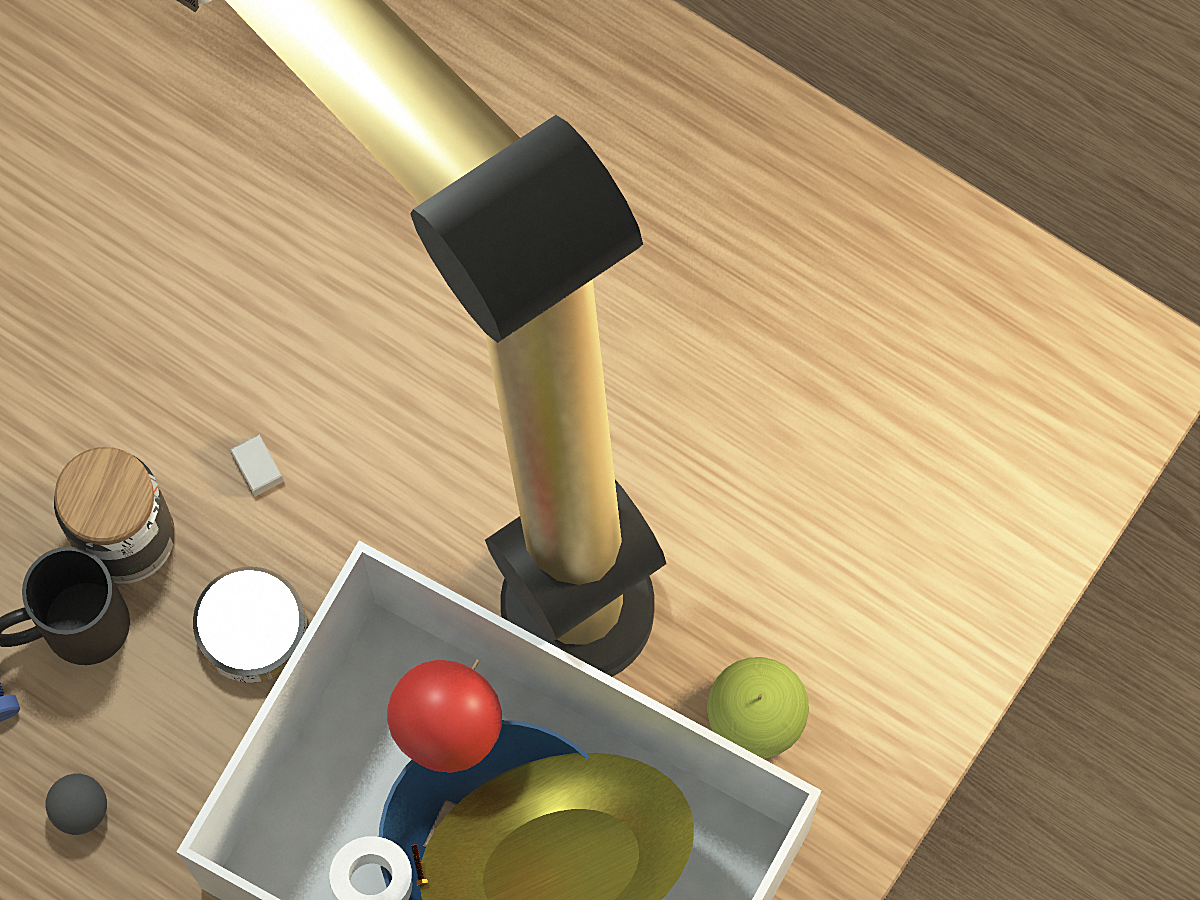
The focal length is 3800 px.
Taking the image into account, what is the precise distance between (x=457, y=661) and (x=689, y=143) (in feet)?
1.501

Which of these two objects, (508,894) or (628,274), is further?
(628,274)

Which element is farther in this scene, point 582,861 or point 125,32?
point 125,32

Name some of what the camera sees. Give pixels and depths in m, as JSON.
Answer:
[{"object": "can", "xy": [249, 624], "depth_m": 2.875}, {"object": "ball", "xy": [76, 804], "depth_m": 2.828}]

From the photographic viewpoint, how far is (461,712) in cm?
273.3

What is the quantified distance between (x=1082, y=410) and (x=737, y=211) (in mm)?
313

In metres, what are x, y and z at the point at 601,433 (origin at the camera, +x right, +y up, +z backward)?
(0.001, 0.011, -2.425)

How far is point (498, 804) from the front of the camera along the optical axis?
2.798m

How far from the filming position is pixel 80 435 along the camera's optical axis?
2.951 meters

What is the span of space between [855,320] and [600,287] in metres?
0.202

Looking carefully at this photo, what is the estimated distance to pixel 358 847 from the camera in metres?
2.768

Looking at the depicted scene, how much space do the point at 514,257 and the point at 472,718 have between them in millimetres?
719

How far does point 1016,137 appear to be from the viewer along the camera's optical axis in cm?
389.8

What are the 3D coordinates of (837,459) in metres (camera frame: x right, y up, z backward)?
(0.184, -0.007, -2.945)

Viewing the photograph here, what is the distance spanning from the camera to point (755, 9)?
393.6cm

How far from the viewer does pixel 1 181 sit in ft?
9.864

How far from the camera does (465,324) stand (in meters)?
2.974
